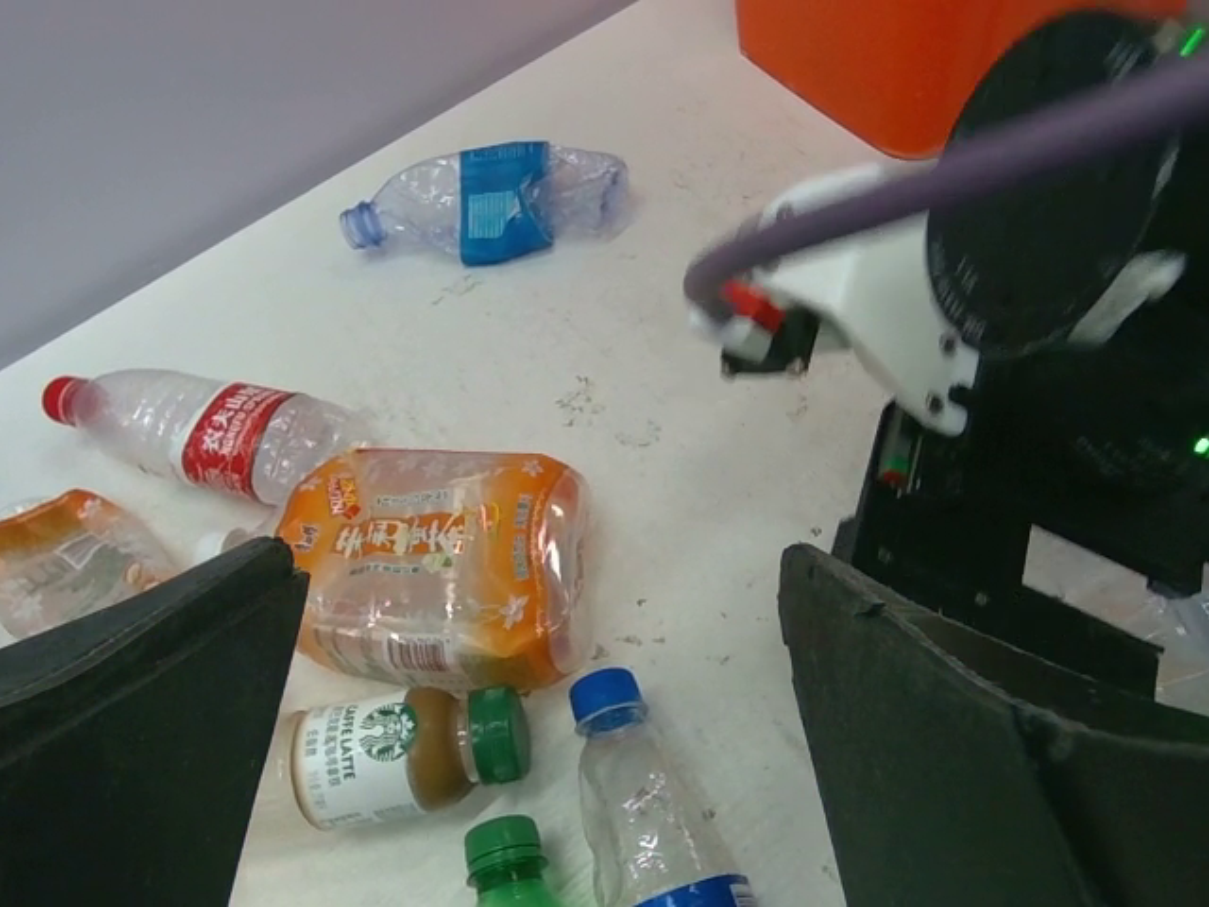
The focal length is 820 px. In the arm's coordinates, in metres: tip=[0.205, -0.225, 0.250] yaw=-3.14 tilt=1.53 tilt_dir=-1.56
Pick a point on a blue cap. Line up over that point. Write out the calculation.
Blue cap: pixel (603, 690)
Spot straight below the gripper: (645, 828)
Gap right in the picture ≈ -0.015 m
Gap up in the picture ≈ 0.054 m
Picture right, in the arm's axes = (cos(yaw), sin(yaw)) = (cos(-3.14), sin(-3.14)) = (-1.000, -0.002)
Picture up, in the arm's axes = (-sin(yaw), cos(yaw)) = (0.002, -1.000)
Move = gap right · picture right + gap up · picture up = -0.015 · (-1.000, -0.002) + 0.054 · (0.002, -1.000) = (0.015, -0.054) m
New position = tip + move = (0.205, -0.225) + (0.015, -0.054) = (0.220, -0.279) m
Distance to move = √(0.015² + (-0.054)²) = 0.056 m
Lined up before moving (within 0.02 m)? 0.056 ≥ 0.02, so no
